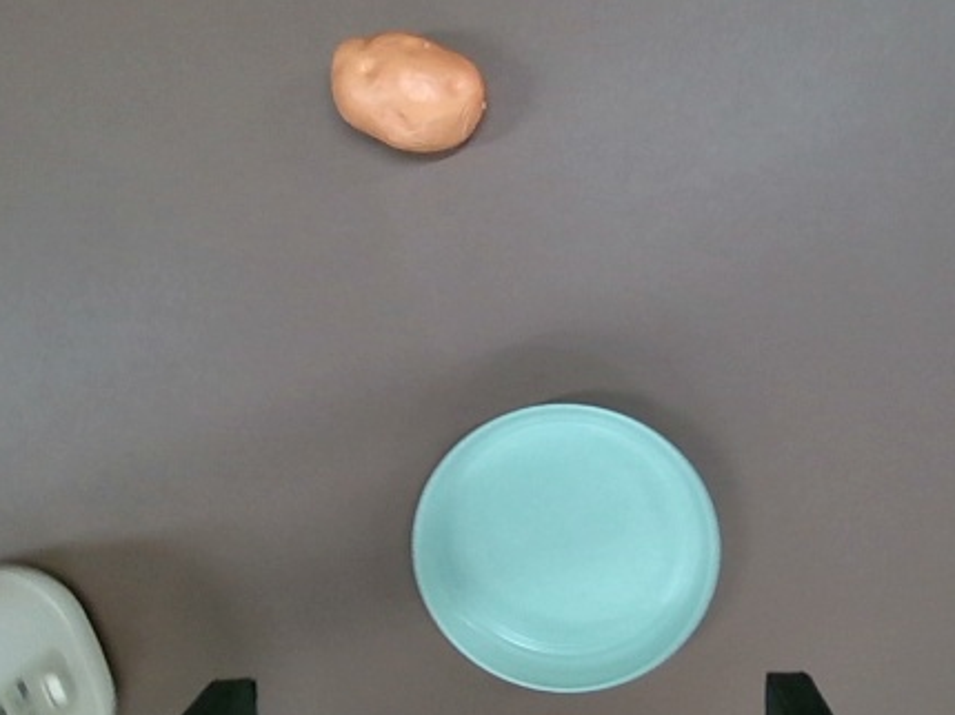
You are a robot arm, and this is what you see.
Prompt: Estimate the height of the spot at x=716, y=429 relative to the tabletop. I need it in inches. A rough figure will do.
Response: It's 0 inches up.

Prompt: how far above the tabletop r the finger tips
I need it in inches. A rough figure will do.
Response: The drop is 16 inches.

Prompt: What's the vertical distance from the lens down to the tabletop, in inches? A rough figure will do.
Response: The camera is at 22 inches.

